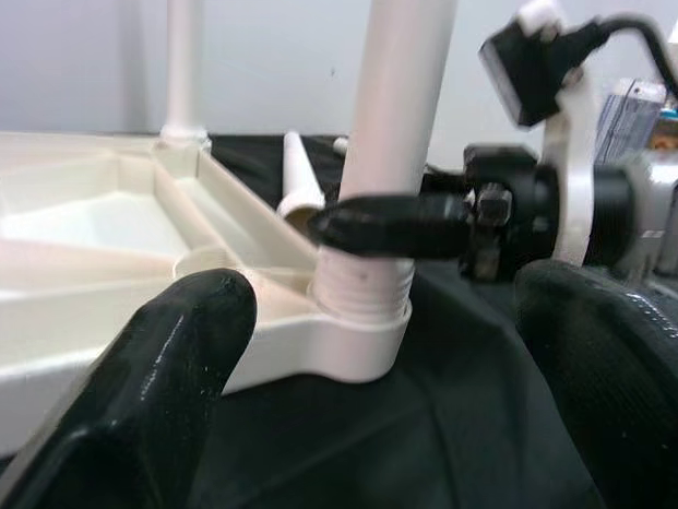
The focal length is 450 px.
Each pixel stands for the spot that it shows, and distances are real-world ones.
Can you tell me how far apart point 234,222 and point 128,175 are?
0.088 m

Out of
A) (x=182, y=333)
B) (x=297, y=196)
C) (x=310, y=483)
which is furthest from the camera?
(x=297, y=196)

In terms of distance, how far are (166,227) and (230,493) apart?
18.9 cm

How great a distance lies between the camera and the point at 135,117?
0.450 metres

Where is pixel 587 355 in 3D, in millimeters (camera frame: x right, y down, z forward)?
(41, 17, 73)

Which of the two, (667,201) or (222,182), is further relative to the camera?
(222,182)

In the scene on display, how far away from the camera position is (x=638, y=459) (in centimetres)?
6.2

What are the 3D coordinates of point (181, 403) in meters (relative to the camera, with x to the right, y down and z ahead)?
(-0.023, 0.022, 0.065)

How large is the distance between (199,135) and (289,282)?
0.235 meters

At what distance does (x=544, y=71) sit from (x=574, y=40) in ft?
0.041

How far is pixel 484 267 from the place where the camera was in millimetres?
167

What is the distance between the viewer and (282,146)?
56.1 cm

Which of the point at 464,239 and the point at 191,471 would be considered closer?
the point at 191,471

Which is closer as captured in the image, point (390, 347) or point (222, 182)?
point (390, 347)

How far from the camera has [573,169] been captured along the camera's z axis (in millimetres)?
159

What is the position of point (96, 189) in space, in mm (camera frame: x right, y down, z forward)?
(-173, -46, 316)

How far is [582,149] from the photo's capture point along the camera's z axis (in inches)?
6.23

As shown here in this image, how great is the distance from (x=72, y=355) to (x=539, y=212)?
168mm

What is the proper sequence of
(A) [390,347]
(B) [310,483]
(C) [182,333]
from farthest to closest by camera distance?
(A) [390,347]
(B) [310,483]
(C) [182,333]

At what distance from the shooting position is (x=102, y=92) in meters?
0.423

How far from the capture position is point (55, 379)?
14.0 cm

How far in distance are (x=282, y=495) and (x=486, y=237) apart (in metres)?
0.115

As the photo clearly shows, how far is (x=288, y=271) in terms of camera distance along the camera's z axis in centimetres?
22.3
